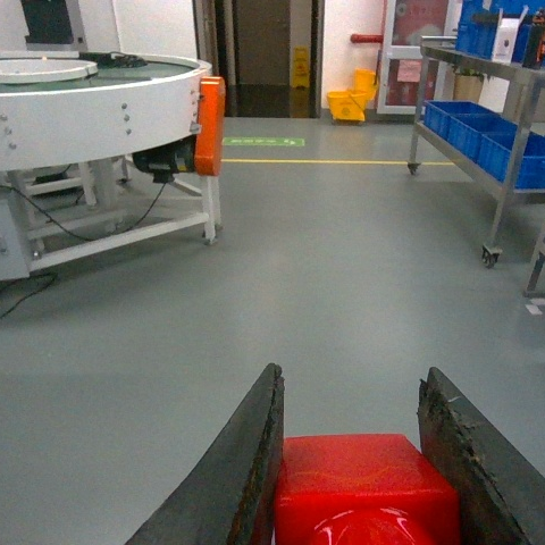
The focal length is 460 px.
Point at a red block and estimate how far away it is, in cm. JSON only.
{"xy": [365, 489], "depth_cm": 7.8}
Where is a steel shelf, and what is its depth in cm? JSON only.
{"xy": [514, 161], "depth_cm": 201.1}
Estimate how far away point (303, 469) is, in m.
0.085
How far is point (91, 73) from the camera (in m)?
2.168
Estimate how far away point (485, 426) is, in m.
0.077
